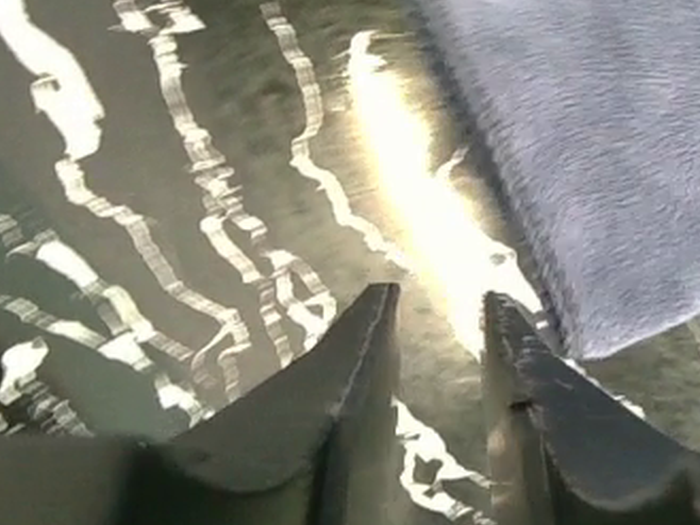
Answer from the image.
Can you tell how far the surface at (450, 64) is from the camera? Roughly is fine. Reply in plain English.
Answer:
The distance between the camera and the surface at (450, 64) comes out to 21 cm.
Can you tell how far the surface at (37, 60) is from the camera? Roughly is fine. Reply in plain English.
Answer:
The distance between the camera and the surface at (37, 60) comes out to 23 cm.
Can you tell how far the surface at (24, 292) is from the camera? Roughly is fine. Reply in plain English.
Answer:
The distance between the camera and the surface at (24, 292) comes out to 26 cm.
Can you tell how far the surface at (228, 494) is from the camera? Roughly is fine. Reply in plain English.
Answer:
The distance between the camera and the surface at (228, 494) comes out to 7 cm.
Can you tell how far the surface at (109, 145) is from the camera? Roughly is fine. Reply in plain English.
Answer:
The distance between the camera and the surface at (109, 145) comes out to 24 cm.
